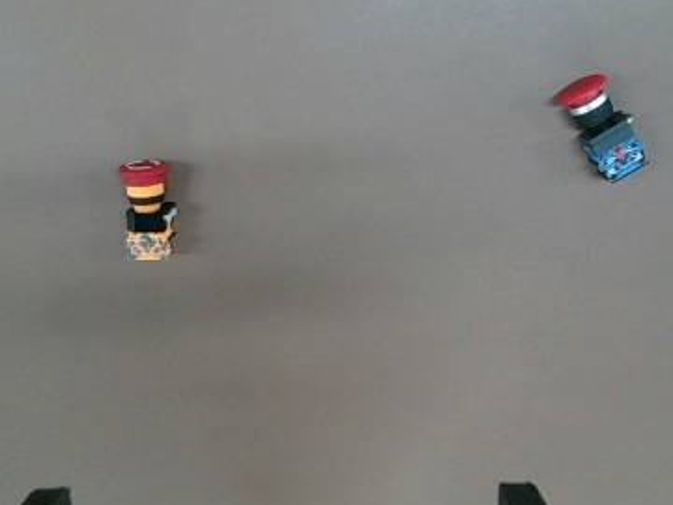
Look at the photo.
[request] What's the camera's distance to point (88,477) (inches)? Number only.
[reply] 26.5
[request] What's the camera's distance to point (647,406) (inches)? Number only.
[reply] 24.8
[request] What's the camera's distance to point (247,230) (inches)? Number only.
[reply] 23.7
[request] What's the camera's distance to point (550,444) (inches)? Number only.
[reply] 25.4
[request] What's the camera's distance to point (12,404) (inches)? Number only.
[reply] 25.8
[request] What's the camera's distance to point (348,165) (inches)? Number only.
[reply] 23.0
